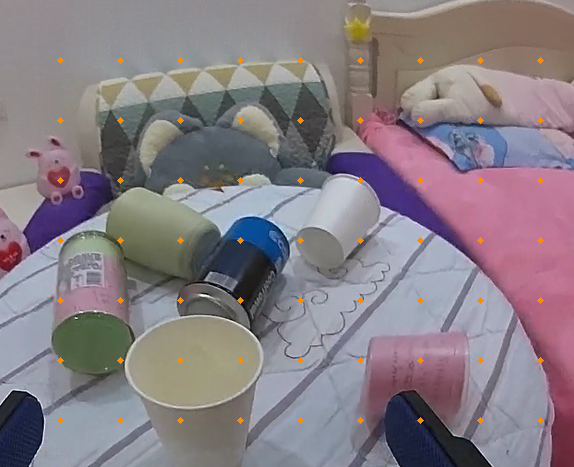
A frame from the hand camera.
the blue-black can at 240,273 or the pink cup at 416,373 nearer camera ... pink cup
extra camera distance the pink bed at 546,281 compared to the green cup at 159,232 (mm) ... 267
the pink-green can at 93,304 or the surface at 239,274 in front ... pink-green can at 93,304
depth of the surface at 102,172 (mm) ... 1093
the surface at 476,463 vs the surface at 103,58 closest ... surface at 476,463
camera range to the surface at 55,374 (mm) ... 291
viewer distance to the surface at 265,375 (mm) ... 307
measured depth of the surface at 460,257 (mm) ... 448
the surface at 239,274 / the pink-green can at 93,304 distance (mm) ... 116
